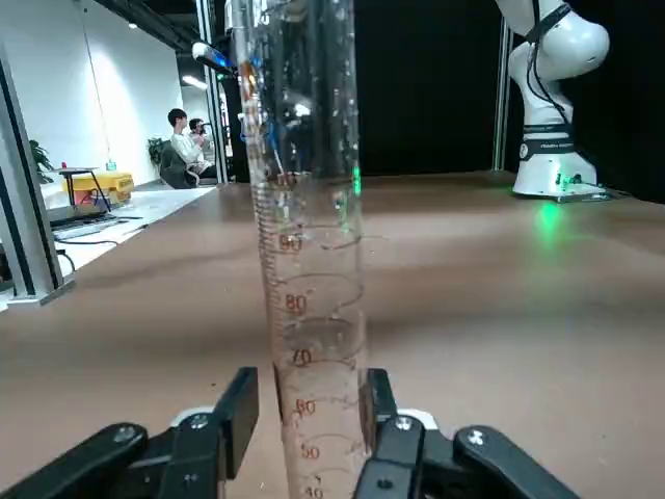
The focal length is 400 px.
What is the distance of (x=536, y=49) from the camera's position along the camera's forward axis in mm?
946

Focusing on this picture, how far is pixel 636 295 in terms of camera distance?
1.468ft

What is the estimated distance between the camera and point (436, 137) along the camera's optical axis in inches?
66.18

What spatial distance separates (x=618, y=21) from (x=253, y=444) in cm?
117.1

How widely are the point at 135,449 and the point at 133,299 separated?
45.6cm

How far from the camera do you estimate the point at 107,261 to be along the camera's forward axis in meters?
0.678

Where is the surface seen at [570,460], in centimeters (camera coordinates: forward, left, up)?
(23.8, -14.1, -12.2)

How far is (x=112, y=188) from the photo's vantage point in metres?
1.207

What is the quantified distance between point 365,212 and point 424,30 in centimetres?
101.2

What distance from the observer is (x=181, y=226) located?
925mm

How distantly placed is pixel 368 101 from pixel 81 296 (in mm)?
1370

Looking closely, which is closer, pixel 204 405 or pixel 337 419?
pixel 337 419

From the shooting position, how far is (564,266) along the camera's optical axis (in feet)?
1.801

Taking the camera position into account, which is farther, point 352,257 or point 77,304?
point 77,304

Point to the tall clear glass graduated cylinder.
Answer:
(306, 260)

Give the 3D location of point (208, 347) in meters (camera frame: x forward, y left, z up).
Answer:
(0.385, 0.120, -0.088)

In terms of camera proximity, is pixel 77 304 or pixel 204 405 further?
pixel 77 304

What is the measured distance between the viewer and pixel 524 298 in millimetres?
456
